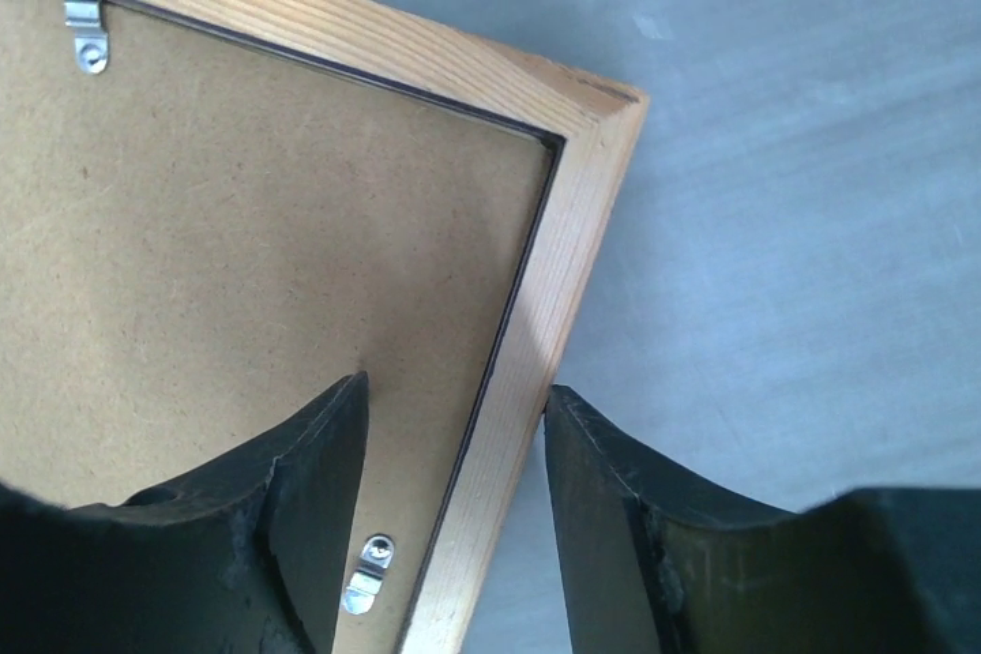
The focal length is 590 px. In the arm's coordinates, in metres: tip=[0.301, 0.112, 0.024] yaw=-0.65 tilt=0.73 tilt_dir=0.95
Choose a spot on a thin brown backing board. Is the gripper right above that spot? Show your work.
Thin brown backing board: pixel (207, 228)
Spot straight below the gripper: (454, 388)
Offset right in the picture ~ -0.063 m
Offset up in the picture ~ 0.041 m
Picture right, in the arm's axes = (cos(yaw), sin(yaw)) = (cos(-0.65), sin(-0.65)) = (0.796, -0.605)
Picture up, in the arm's axes = (-sin(yaw), cos(yaw)) = (0.605, 0.796)
Move = offset right * picture right + offset up * picture up = -0.063 * (0.796, -0.605) + 0.041 * (0.605, 0.796) = (-0.025, 0.071) m
Target = tip + move = (0.301, 0.112) + (-0.025, 0.071) = (0.276, 0.183) m
Length of the move = sqrt((-0.025)**2 + 0.071**2) = 0.075 m
Lined up (within 0.02 m)? 0.075 >= 0.02, so no
